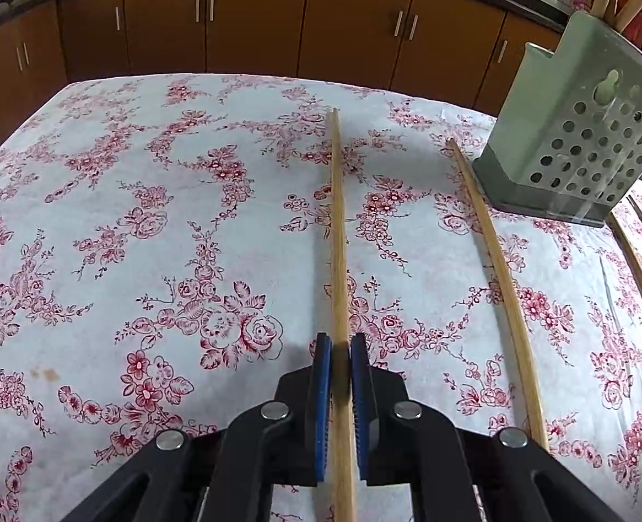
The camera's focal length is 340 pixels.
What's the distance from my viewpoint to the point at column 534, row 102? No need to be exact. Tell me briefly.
Its depth is about 15 centimeters.
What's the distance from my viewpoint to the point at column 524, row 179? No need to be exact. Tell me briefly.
Its depth is about 18 centimeters.
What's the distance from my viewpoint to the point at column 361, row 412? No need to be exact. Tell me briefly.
Its depth is about 8 centimeters.
